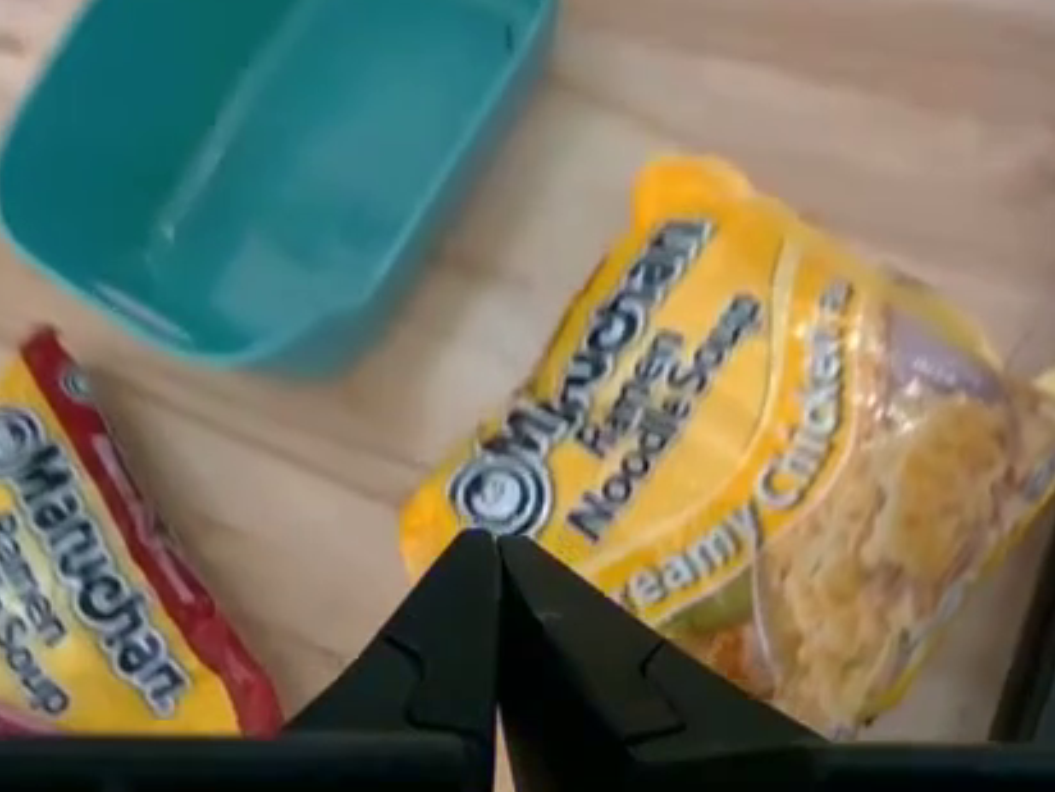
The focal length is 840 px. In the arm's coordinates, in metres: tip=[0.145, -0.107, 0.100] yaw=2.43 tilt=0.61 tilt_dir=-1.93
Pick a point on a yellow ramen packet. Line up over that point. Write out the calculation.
Yellow ramen packet: at (769, 449)
Where the gripper would land: (564, 585)
Error right in the image: about 0.047 m
Error up in the image: about 0.027 m
Image right, in the arm's axes = (cos(yaw), sin(yaw)) = (cos(2.43), sin(2.43)) = (-0.757, 0.653)
Image up, in the arm's axes = (-sin(yaw), cos(yaw)) = (-0.653, -0.757)
Move = error right * image right + error up * image up = 0.047 * (-0.757, 0.653) + 0.027 * (-0.653, -0.757) = (-0.053, 0.010) m
Goal = tip + move = (0.145, -0.107) + (-0.053, 0.010) = (0.092, -0.097) m
Length of the move = sqrt((-0.053)^2 + 0.010^2) = 0.054 m
Already lined up (within 0.02 m)? 0.054 >= 0.02, so no
